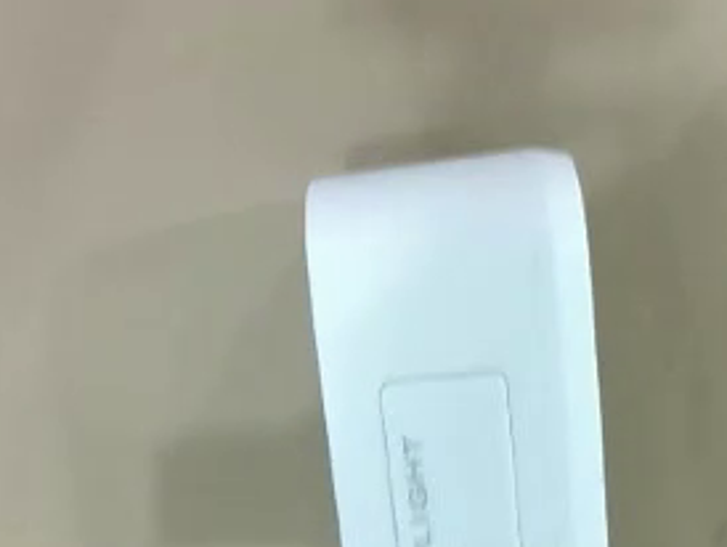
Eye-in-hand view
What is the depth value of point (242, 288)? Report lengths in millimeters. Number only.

230

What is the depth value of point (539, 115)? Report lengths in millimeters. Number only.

226

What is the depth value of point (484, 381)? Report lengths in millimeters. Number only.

158

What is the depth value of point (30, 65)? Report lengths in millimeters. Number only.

229

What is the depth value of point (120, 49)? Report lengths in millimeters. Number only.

228

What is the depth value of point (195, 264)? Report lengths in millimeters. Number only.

231

